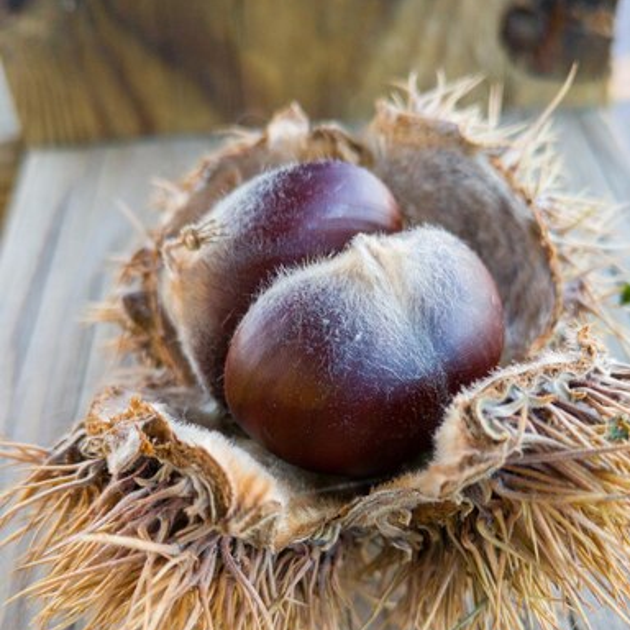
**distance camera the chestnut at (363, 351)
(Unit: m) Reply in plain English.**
The chestnut at (363, 351) appears at a camera distance of 0.126 m.

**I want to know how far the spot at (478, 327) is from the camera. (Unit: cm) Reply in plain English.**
The estimated depth of the spot at (478, 327) from the camera is 13.0 cm.

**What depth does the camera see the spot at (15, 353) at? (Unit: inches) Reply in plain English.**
The spot at (15, 353) appears at a camera distance of 6.9 in.

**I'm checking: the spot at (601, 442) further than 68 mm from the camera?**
yes

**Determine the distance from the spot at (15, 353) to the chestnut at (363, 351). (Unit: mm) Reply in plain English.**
Between the spot at (15, 353) and the chestnut at (363, 351), the distance is 66 mm.

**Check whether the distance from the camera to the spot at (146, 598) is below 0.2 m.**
yes

